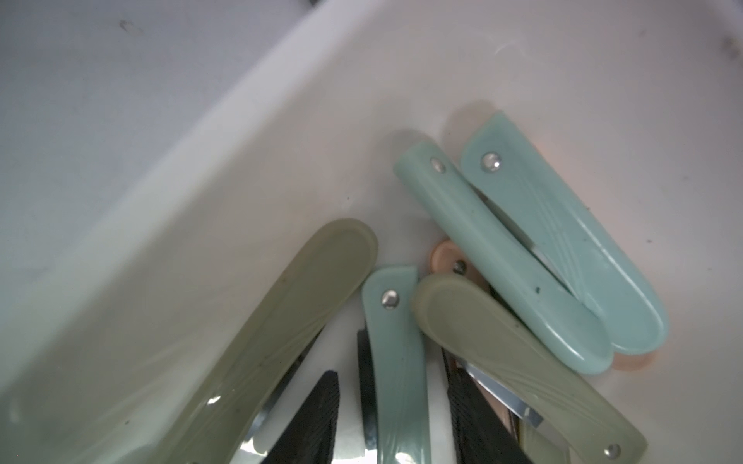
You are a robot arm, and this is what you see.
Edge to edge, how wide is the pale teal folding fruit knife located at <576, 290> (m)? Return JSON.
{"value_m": 0.038}

